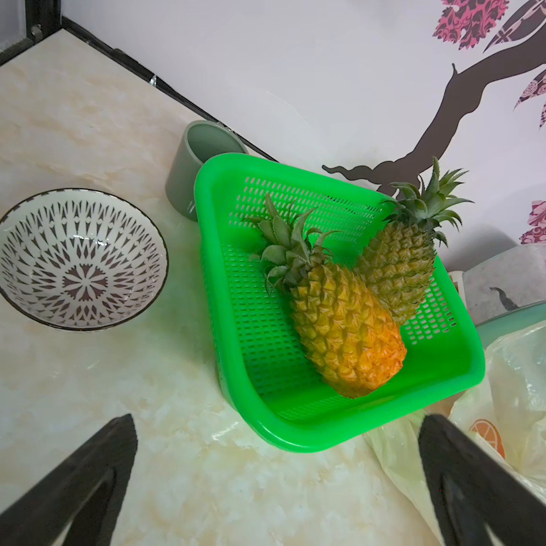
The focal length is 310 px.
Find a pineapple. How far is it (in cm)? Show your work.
Pixel: (345, 326)
Edge pixels: (267, 210), (381, 385)
Span in pixels = √((381 - 267)² + (385 - 210)²) = 209 px
True span ≈ 21.0 cm
Depth = focal length × true span / span in pixels = 310 × 21.0 / 209 = 31.1 cm
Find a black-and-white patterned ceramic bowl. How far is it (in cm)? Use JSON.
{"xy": [78, 253], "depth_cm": 26.3}
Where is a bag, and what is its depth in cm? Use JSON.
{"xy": [530, 414], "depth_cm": 38.7}
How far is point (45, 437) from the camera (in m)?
0.211
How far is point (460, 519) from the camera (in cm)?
7.6
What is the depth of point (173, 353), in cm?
28.4
